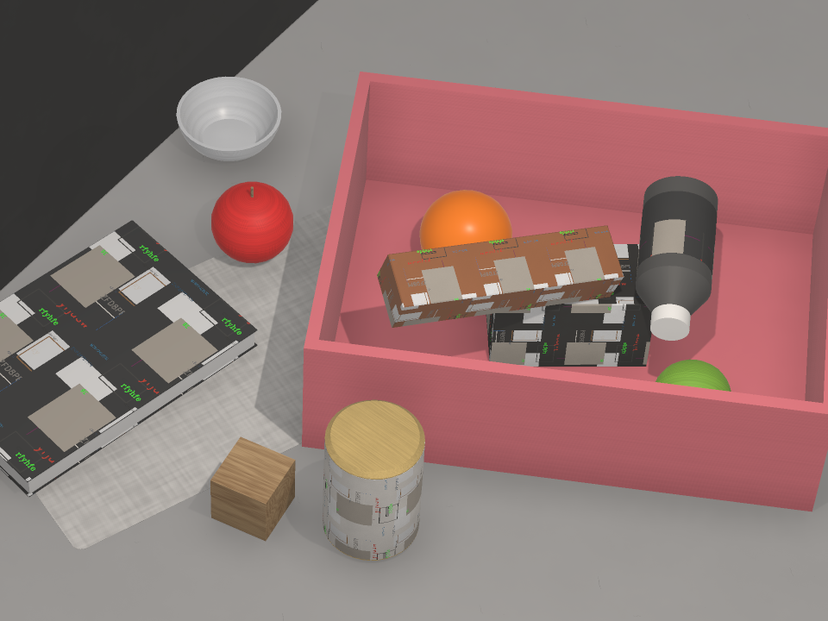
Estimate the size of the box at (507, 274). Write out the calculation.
Actual span ≈ 18.8 cm
Edge pixels: (381, 292), (617, 259)
Span in pixels = √((617 - 381)² + (292 - 259)²) = 238 px
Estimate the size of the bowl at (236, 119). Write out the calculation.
Actual span ≈ 8.8 cm
Edge pixels: (177, 119), (280, 119)
Span in pixels = 280 - 177 = 103 px
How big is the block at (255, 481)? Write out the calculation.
Actual span ≈ 6.6 cm
Edge pixels: (235, 528), (269, 449)
Span in pixels = √((269 - 235)² + (528 - 449)²) = 86 px
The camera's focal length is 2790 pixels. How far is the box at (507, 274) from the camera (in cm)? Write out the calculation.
Distance = focal length × actual span / span in pixels = 2790 × 18.8 / 238 = 220.4 cm
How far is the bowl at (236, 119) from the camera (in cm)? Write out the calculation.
Distance = focal length × actual span / span in pixels = 2790 × 8.8 / 103 = 238.4 cm
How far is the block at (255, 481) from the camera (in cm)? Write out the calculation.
Distance = focal length × actual span / span in pixels = 2790 × 6.6 / 86 = 214.1 cm
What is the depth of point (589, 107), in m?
2.27
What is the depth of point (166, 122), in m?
2.99
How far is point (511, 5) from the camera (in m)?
2.52
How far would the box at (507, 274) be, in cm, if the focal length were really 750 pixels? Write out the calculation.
Distance = focal length × actual span / span in pixels = 750 × 18.8 / 238 = 59.2 cm
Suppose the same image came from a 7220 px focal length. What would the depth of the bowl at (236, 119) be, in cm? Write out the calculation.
Distance = focal length × actual span / span in pixels = 7220 × 8.8 / 103 = 616.9 cm
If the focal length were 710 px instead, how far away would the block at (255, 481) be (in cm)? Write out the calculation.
Distance = focal length × actual span / span in pixels = 710 × 6.6 / 86 = 54.5 cm
